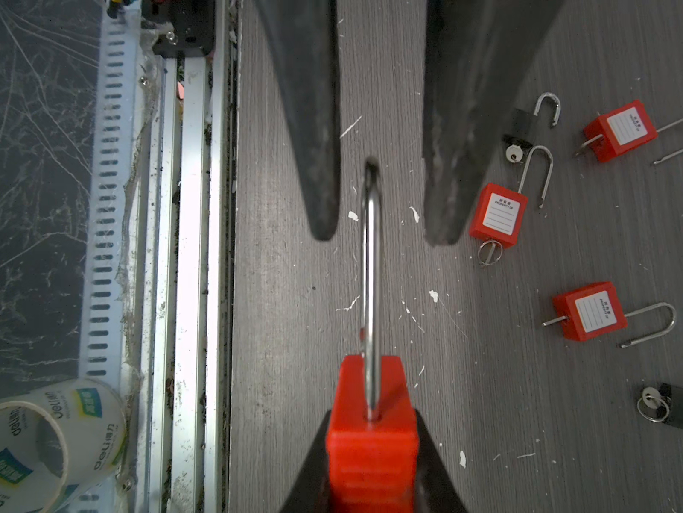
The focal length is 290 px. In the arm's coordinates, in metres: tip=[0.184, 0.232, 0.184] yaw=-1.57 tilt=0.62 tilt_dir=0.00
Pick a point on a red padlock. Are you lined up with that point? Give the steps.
Red padlock: pixel (372, 437)
Going straight down, the gripper lands at: (368, 422)
Offset right in the picture ≈ 0.001 m
Offset up in the picture ≈ 0.008 m (measured parallel to the ground, though from here the point appears below the landing spot)
Picture right, in the arm's axes = (cos(yaw), sin(yaw)) = (cos(-1.57), sin(-1.57)) = (0.001, -1.000)
Picture up, in the arm's axes = (-sin(yaw), cos(yaw)) = (1.000, 0.001)
Move = offset right * picture right + offset up * picture up = 0.001 * (0.001, -1.000) + 0.008 * (1.000, 0.001) = (0.008, -0.001) m
New position = tip + move = (0.184, 0.232) + (0.008, -0.001) = (0.192, 0.231) m
Length of the move = sqrt(0.008^2 + (-0.001)^2) = 0.008 m
Lined up (within 0.02 m)? 0.008 < 0.02, so yes
